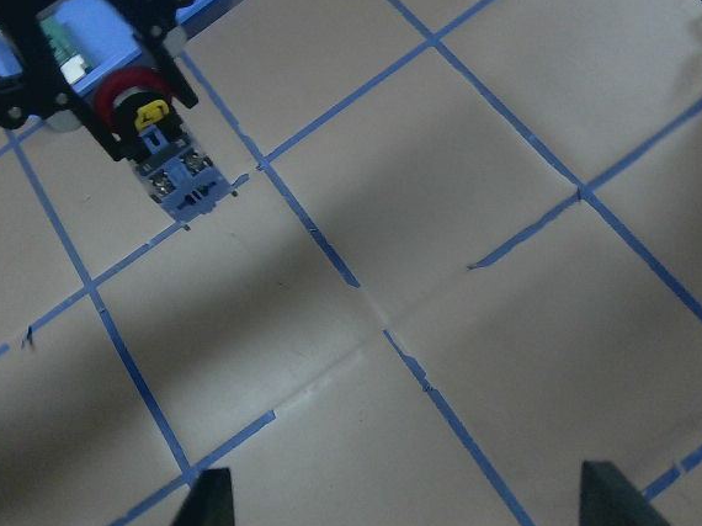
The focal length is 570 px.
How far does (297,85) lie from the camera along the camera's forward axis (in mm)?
672

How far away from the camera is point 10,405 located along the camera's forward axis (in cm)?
61.8

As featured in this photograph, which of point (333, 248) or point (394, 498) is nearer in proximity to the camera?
point (394, 498)

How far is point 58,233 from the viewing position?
2.215ft

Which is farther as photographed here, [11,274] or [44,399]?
[11,274]

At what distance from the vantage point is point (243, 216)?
0.634 meters

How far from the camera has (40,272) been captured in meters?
0.663

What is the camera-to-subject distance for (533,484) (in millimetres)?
496

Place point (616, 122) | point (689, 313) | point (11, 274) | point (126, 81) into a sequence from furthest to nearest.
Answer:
1. point (11, 274)
2. point (616, 122)
3. point (689, 313)
4. point (126, 81)

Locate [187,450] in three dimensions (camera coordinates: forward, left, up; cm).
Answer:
(56.5, 16.1, -18.5)

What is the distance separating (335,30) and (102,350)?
0.451m

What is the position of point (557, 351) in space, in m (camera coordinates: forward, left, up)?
(0.526, -0.191, -0.082)

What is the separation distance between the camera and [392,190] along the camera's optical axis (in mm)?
608

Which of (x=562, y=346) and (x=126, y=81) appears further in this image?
(x=562, y=346)

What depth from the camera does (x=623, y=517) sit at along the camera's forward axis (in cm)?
11.9

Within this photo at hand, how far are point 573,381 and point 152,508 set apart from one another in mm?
417

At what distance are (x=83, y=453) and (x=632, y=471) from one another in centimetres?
52.5

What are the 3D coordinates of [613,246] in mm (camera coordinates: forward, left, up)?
(545, -252, 15)

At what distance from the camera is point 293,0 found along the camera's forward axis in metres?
0.712

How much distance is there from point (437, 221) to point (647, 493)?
309 mm

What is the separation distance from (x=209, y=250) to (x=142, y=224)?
0.303ft

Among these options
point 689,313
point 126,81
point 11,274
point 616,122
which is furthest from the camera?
point 11,274

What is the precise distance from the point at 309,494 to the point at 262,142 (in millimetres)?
381
